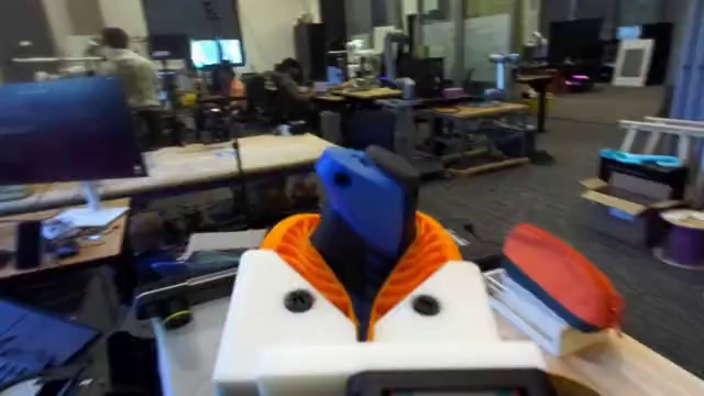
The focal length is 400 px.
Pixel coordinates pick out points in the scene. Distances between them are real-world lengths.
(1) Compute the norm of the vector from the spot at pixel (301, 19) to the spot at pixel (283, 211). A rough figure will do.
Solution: 4.4 m
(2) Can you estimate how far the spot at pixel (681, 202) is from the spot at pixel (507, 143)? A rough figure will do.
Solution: 2.5 m
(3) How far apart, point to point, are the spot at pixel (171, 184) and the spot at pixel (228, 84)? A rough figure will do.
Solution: 3.5 m
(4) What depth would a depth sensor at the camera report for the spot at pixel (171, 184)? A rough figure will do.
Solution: 2.1 m
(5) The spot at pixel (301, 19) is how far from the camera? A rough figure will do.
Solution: 6.3 m
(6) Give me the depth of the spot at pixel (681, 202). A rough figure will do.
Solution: 2.7 m
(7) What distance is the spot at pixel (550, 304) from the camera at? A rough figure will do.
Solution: 0.6 m
